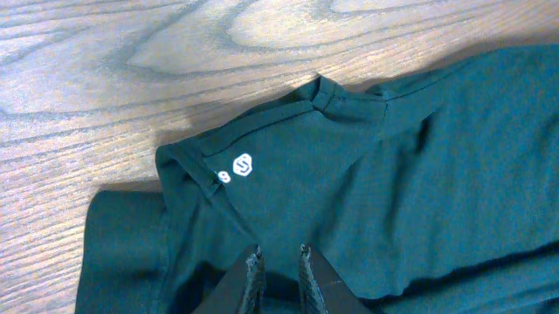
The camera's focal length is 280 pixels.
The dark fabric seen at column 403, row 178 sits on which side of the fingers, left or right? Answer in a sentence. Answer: The lateral correction needed for the dark fabric seen at column 403, row 178 is to the right.
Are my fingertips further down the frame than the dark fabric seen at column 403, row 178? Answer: Yes.
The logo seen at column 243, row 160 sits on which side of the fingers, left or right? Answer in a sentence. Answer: The lateral correction needed for the logo seen at column 243, row 160 is to the left.
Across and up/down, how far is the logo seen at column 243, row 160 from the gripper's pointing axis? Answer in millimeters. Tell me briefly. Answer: You'd move 30 mm left and 29 mm down.
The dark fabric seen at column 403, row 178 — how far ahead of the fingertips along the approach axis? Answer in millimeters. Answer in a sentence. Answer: The remaining forward travel before the fingers are even with the dark fabric seen at column 403, row 178 is 166 mm.
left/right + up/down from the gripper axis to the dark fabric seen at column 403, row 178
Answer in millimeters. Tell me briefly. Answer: The gripper should go 118 mm right and 66 mm down.
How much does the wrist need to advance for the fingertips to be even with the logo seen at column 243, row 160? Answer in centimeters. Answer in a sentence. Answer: Projected onto the approach axis, the distance from the fingertips to the logo seen at column 243, row 160 comes to 13.0 cm.
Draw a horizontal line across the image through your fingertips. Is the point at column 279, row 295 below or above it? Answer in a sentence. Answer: In the image, the point at column 279, row 295 is below the fingertips.
